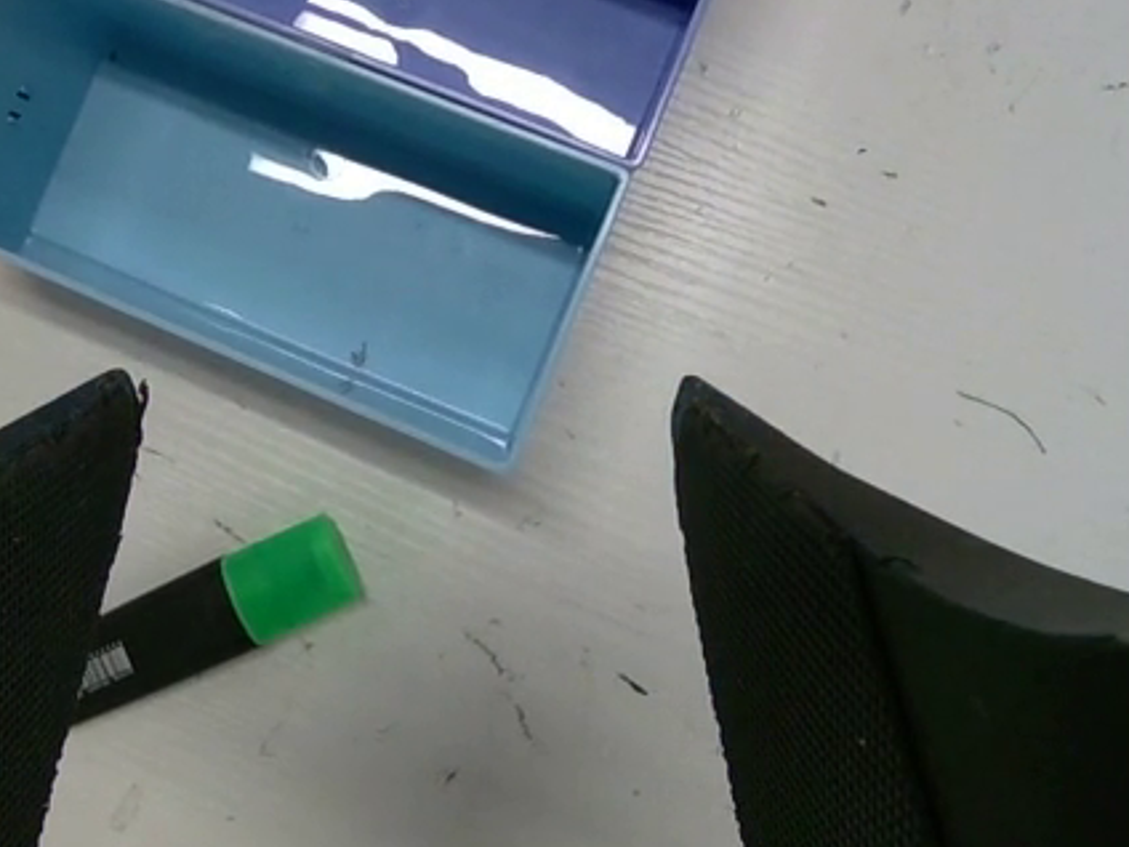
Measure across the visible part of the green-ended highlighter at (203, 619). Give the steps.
Physical size ≈ 2.7 cm
Edge pixels: (184, 576), (224, 663)
Size in pixels = √((224 - 184)² + (663 - 576)²) = 96 px
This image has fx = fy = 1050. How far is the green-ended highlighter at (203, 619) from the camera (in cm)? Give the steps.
Distance from the camera = focal length · physical size / size in pixels = 1050 · 2.7 / 96 = 29.5 cm
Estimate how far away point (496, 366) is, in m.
0.301
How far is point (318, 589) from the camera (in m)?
0.290
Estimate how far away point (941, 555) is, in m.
0.085
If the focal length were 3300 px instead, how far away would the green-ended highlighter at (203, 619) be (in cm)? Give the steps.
Distance from the camera = focal length · physical size / size in pixels = 3300 · 2.7 / 96 = 92.8 cm
